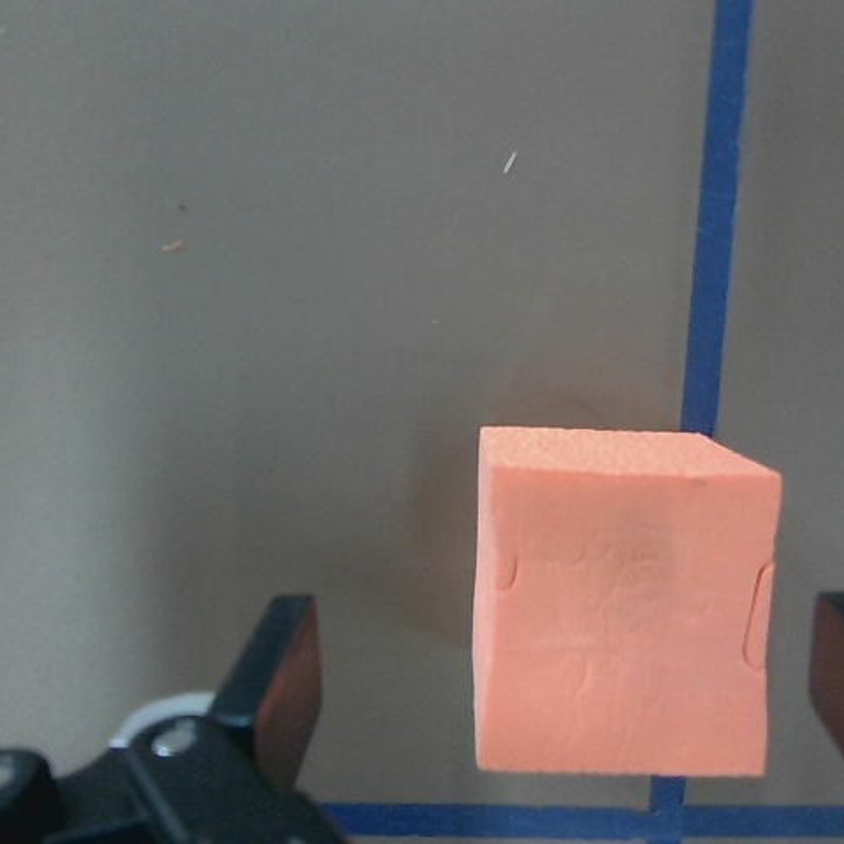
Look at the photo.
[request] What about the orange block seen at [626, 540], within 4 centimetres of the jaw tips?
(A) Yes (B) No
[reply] A
